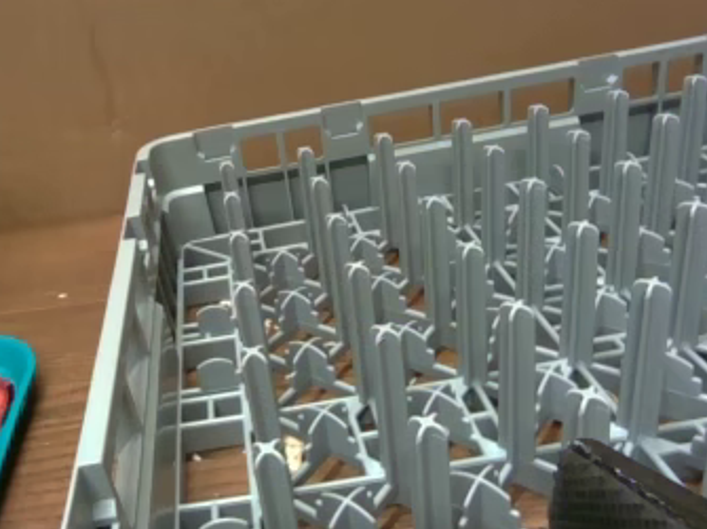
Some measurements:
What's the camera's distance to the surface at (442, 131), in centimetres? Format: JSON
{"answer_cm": 54.4}
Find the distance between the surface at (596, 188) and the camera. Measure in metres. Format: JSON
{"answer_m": 0.516}
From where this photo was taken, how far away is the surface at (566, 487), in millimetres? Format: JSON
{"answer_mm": 101}
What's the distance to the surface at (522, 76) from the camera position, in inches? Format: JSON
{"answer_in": 19.8}
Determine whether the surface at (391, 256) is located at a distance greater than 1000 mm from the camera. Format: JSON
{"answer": false}
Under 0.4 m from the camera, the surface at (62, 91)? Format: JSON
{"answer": false}
